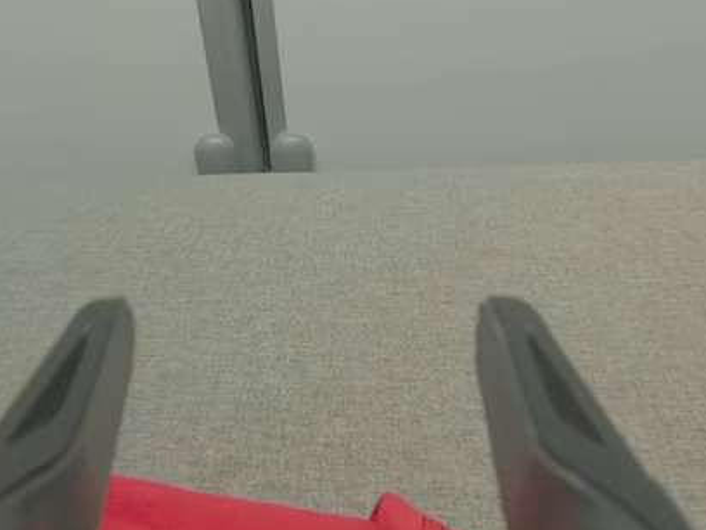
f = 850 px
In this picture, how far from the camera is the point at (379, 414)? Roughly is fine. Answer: 29 cm
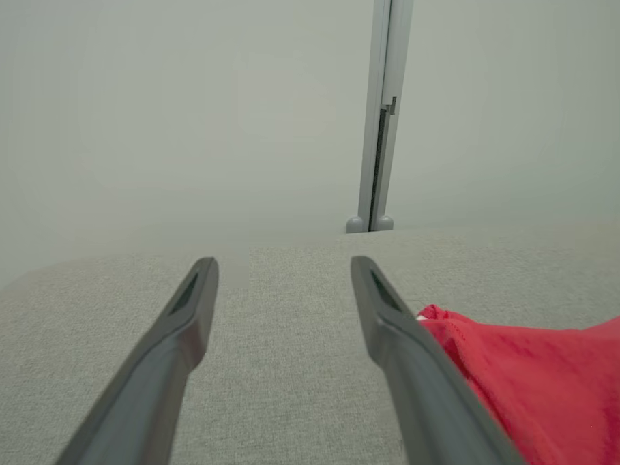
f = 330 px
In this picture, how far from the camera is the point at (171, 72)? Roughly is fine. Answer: 63 cm
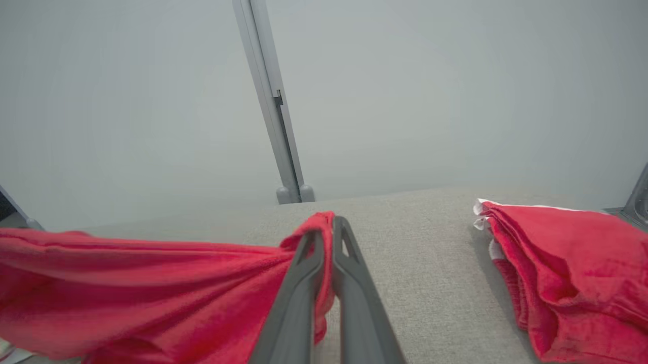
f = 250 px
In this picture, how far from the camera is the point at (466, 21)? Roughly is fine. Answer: 51 cm
